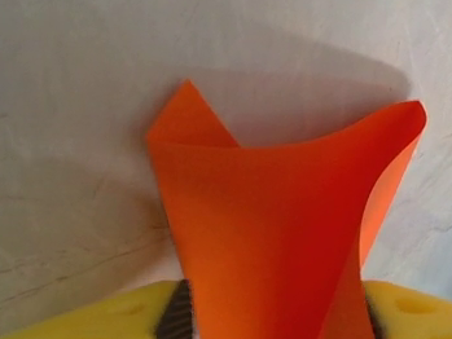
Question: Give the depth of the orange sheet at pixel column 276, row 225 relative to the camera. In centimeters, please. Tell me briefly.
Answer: Approximately 9.3 cm.

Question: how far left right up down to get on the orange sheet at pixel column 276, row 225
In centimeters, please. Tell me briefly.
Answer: 0.1 cm right and 1.3 cm up, then it's aligned.

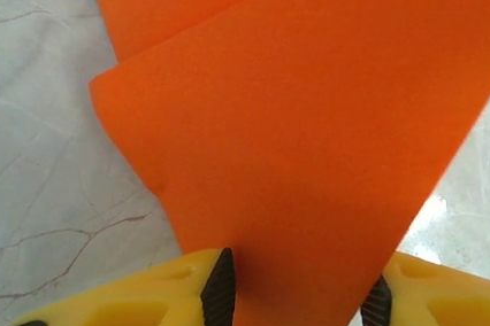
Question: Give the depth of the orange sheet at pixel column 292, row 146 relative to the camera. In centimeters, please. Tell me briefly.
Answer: Approximately 8.4 cm.

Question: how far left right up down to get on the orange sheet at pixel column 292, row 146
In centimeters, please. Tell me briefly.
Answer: 0.1 cm left and 2.8 cm up, then it's aligned.

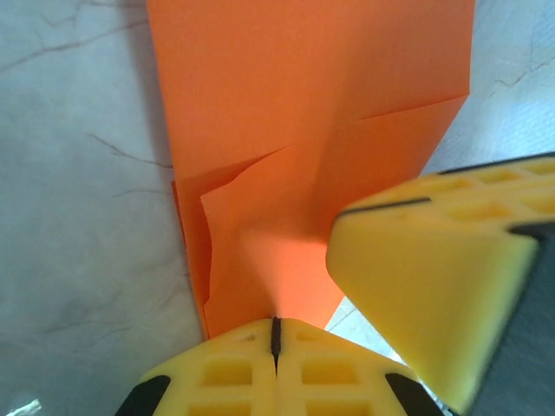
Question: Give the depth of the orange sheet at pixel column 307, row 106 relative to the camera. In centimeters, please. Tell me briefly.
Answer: Approximately 7.3 cm.

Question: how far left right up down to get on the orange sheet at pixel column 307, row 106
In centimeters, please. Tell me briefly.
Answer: 0.7 cm right and 6.0 cm up, then it's aligned.

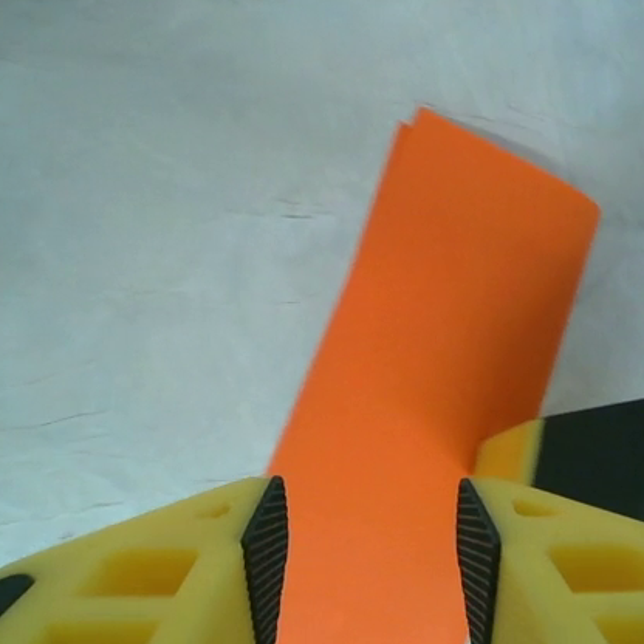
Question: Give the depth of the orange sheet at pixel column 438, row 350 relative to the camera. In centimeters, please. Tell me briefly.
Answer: Approximately 22.6 cm.

